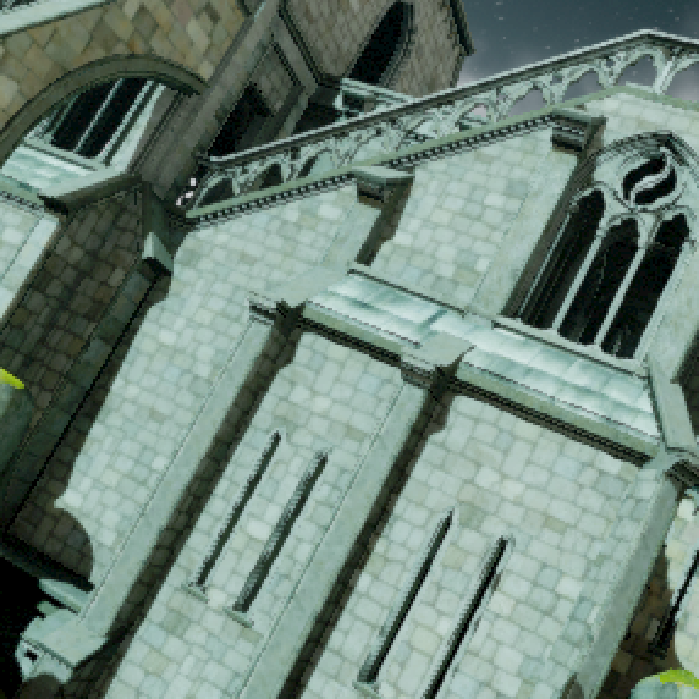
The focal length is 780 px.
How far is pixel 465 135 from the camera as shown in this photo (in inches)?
622

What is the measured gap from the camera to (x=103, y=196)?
54.8 feet

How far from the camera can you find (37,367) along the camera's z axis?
1650cm

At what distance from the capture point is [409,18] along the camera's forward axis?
2405 cm

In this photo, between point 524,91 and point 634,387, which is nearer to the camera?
point 634,387

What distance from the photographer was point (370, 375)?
13.5 m

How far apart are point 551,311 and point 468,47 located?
13420 mm

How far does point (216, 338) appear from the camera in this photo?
16.2 meters

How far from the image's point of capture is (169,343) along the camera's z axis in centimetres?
1655

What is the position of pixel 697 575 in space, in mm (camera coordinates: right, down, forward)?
(6373, 4122, 13186)

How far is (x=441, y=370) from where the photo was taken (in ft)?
40.3

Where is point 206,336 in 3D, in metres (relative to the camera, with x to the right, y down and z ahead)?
(-2.74, -0.18, 16.30)

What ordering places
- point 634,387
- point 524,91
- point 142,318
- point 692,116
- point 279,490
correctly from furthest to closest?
point 142,318, point 524,91, point 692,116, point 279,490, point 634,387

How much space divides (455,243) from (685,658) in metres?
8.78

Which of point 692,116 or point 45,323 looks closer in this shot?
point 692,116

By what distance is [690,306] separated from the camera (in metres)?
12.6

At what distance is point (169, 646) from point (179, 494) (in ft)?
8.13

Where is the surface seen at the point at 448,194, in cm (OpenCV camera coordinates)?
(203, -296, 1565)

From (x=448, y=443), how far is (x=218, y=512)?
412 centimetres

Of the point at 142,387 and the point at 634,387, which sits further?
the point at 142,387

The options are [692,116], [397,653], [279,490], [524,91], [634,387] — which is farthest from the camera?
[524,91]

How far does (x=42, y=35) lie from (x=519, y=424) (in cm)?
1028

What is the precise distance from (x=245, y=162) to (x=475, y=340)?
7.07m
